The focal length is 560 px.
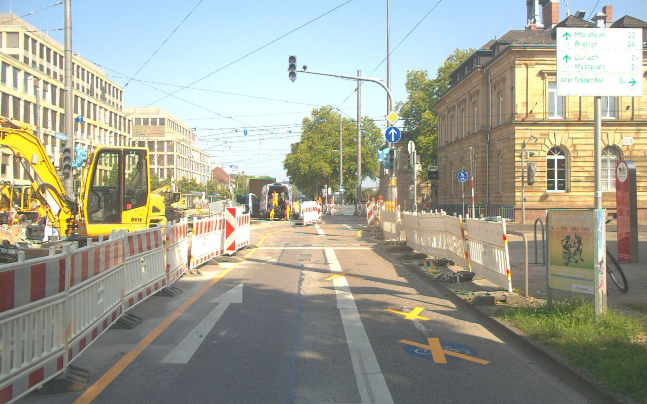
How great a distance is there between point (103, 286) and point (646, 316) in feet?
19.9

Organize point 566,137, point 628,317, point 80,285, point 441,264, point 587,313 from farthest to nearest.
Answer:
1. point 566,137
2. point 441,264
3. point 587,313
4. point 628,317
5. point 80,285

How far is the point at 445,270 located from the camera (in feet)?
36.1

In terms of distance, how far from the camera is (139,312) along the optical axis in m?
7.30

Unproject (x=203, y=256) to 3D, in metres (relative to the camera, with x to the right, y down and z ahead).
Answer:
(-2.56, 1.12, 11.89)

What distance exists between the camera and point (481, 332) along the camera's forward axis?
647 cm

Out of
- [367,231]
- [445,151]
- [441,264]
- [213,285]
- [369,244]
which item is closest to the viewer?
[213,285]

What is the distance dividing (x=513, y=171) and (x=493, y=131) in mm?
4648

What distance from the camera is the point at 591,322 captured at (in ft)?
19.1

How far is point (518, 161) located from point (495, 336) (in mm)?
30153

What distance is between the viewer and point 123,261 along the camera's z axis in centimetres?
654

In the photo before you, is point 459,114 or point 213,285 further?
point 459,114

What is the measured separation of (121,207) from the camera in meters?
12.2

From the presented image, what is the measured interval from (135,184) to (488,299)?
8.35 m

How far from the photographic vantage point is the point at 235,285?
9732 mm

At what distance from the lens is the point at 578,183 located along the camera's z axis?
34.5 m

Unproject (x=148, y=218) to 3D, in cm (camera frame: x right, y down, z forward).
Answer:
(-390, 35, 1243)

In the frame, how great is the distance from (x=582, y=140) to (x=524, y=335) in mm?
32225

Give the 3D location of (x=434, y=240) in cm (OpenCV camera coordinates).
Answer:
(265, 86, 1321)

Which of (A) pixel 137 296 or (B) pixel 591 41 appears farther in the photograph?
(A) pixel 137 296

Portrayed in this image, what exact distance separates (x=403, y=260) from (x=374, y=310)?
6.13 meters

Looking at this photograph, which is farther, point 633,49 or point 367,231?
point 367,231

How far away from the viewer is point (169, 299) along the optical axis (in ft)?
26.9
